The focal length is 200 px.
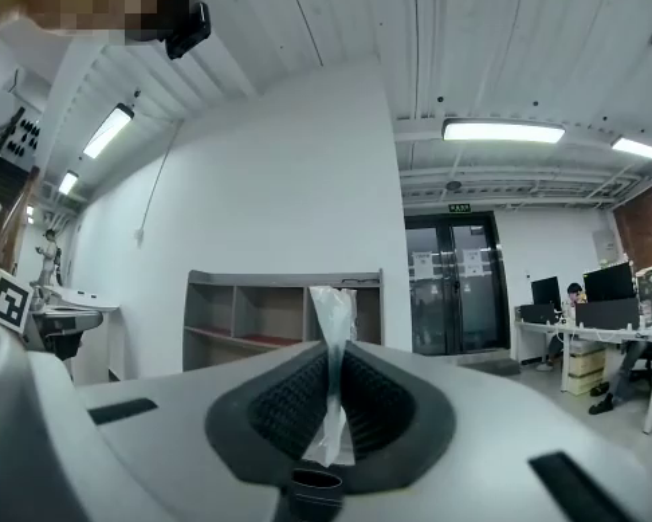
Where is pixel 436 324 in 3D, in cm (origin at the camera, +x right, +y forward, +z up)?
(185.5, 309.5, -109.7)

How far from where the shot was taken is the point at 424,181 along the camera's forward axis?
2440mm

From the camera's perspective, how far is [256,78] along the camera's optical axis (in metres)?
1.227

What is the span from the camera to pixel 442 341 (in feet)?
9.877

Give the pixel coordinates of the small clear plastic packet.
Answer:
(334,349)

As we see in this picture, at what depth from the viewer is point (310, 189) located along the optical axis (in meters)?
0.922

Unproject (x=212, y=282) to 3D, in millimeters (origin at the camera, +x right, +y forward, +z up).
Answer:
(-541, 905, -108)

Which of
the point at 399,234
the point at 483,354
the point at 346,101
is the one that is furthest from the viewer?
the point at 483,354

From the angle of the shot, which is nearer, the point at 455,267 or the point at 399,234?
the point at 399,234

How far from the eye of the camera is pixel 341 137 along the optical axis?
938mm

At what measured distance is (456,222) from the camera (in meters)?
3.261

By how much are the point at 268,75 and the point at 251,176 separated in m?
1.084

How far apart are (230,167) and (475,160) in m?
2.755

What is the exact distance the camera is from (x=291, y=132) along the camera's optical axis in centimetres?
105.4

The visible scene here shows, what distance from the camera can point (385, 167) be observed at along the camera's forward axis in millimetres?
833

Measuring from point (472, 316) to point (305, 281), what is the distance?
344.2 centimetres

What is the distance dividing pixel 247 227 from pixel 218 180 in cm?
48.1

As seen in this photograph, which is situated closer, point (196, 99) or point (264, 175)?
point (264, 175)
